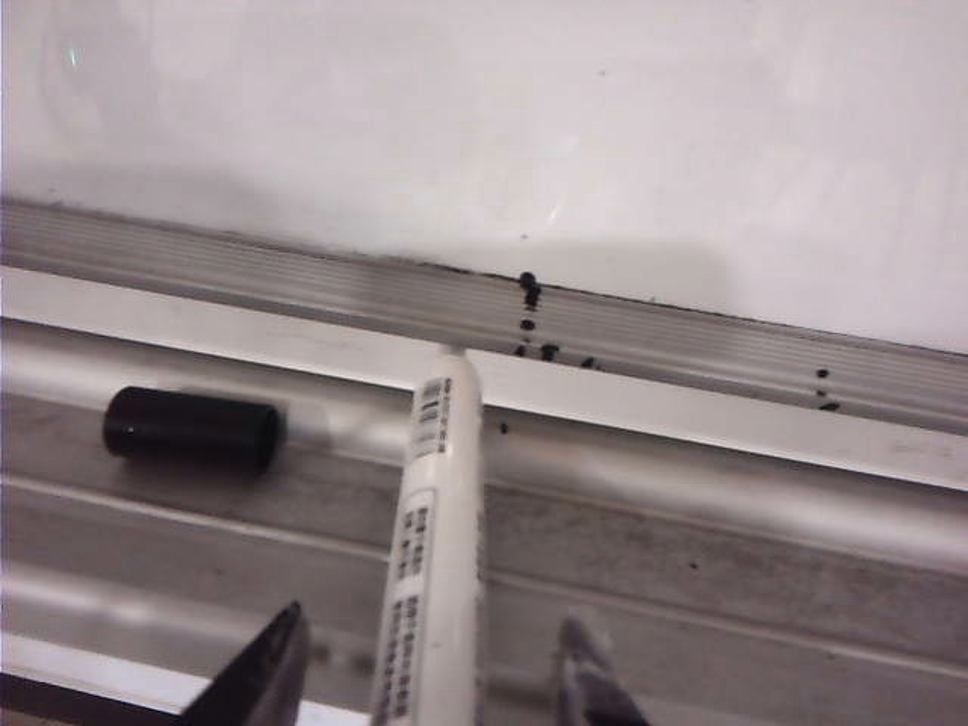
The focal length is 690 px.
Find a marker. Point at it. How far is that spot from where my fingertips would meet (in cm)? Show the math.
Where the fingertips would meet: pixel (428, 628), depth: about 9.6 cm
Marker: pixel (430, 560), depth: about 10.3 cm
Forward = object depth - fingertip depth = 10.3 - 9.6 = 0.7 cm
Right of the fingertips: about 0.0 cm
Down from the fingertips: about -0.7 cm
Straight-line distance = sqrt(forward^2 + right^2 + down^2) = sqrt(0.7^2 + 0.0^2 + (-0.7)^2) = 1.0 cm
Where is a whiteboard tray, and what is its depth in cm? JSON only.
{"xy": [726, 513], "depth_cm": 14.9}
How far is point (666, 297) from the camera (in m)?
0.14
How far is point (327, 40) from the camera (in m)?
0.12
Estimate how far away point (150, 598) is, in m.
0.12
